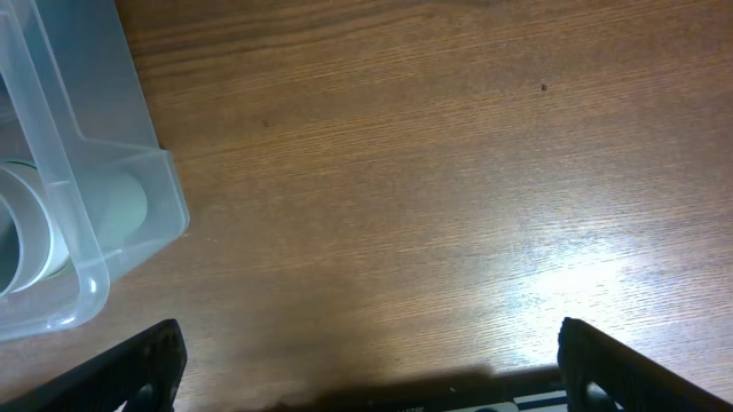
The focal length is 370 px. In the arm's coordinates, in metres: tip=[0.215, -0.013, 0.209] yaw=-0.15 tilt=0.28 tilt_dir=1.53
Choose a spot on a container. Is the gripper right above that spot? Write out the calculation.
Container: at (87, 85)
Where the gripper would land: (372, 208)
Gap right in the image ~ -0.223 m
Gap up in the image ~ 0.099 m
Image right, in the arm's axes = (cos(yaw), sin(yaw)) = (cos(-0.15), sin(-0.15)) = (0.989, -0.149)
Image up, in the arm's axes = (-sin(yaw), cos(yaw)) = (0.149, 0.989)
Move = gap right * image right + gap up * image up = -0.223 * (0.989, -0.149) + 0.099 * (0.149, 0.989) = (-0.206, 0.131) m
New position = tip + move = (0.215, -0.013) + (-0.206, 0.131) = (0.009, 0.118) m
Distance to move = sqrt((-0.206)**2 + 0.131**2) = 0.244 m
Lined up (within 0.02 m)? 0.244 >= 0.02, so no
